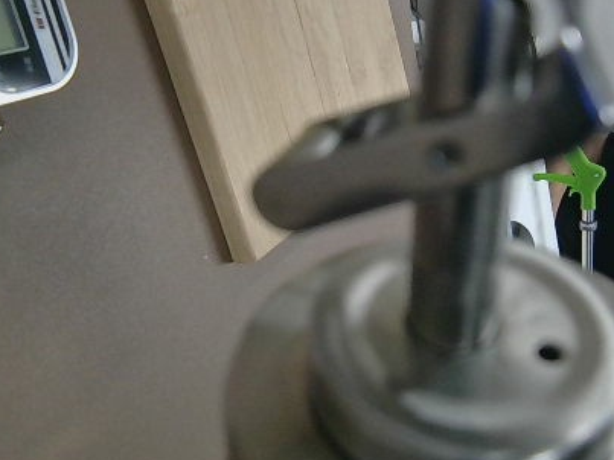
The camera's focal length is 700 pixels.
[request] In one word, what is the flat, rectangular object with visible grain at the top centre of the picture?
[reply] Board
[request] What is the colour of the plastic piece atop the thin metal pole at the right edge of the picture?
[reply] The plastic piece is bright green.
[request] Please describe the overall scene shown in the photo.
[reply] A blurred, silvery metal object with a round base, an upright rod and a lever-like crosspiece fills the right foreground. Behind it, a light wooden board lies on a plain grey-brown surface, and part of a white device with a display is visible at the upper left. A bright plastic piece on a thin metal pole stands at the right edge.
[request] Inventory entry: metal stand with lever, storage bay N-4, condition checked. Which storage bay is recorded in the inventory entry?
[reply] The recorded storage bay is N-4.
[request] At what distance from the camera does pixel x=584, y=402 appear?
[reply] 128 millimeters.
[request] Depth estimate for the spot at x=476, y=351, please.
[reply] 141 millimeters.
